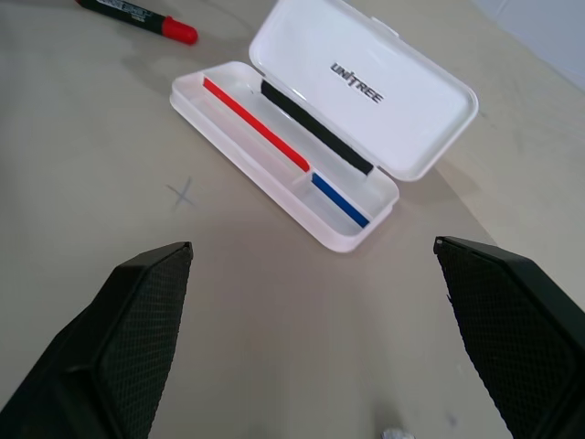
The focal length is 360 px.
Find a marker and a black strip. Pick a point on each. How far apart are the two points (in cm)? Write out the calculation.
Marker: at (177, 29), depth ≈ 36.1 cm
Black strip: at (275, 96), depth ≈ 33.1 cm
Gap in the image plane ≈ 12.8 cm
Depth gap = 36.1 - 33.1 = 3.0 cm
Total distance = √(gap in the image plane² + depth gap²) = √(12.8² + 3.0²) = 13.1 cm
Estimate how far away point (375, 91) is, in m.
0.287
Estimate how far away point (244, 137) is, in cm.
30.3
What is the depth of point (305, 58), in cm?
30.2
